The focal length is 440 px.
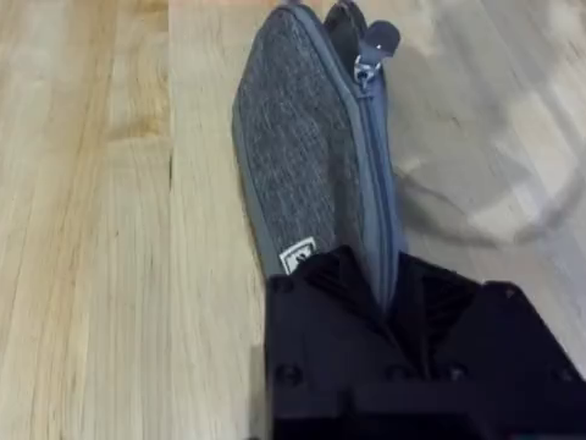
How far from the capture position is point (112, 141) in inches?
12.32

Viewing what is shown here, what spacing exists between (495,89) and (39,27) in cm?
38.4

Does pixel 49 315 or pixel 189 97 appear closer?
pixel 49 315

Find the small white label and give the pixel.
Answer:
(299, 258)

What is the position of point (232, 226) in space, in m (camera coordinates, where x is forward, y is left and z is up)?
(0.281, 0.039, -0.004)

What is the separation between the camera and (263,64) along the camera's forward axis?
0.834 feet

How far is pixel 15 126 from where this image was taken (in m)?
0.315

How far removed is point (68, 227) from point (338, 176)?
18.0 cm

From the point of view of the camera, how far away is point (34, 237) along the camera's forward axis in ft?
0.881

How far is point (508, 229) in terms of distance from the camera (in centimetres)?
29.2

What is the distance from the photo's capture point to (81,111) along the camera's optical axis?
326 mm

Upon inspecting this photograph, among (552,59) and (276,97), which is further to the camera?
(552,59)

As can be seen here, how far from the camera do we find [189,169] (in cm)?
30.3

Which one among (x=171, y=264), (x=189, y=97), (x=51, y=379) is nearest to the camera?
(x=51, y=379)

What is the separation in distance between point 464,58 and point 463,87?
0.117 feet

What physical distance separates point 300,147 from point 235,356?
117mm

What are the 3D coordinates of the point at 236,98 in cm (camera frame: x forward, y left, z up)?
(30.9, 4.0, 8.5)

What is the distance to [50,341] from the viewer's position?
0.774ft
